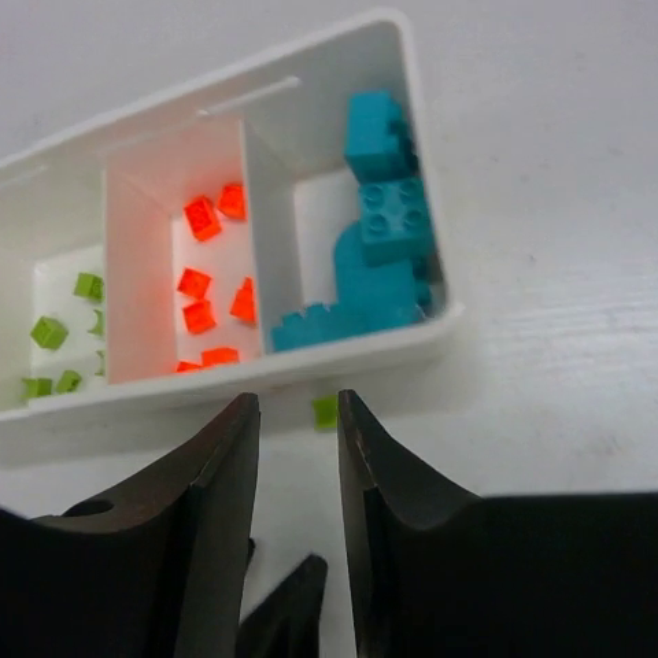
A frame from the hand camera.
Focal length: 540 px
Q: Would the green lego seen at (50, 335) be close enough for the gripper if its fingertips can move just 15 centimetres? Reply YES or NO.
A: NO
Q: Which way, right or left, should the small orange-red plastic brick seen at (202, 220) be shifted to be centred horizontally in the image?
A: Right
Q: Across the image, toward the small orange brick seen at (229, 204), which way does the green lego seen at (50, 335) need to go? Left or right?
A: Right
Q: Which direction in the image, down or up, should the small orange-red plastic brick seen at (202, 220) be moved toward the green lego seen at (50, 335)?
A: Down
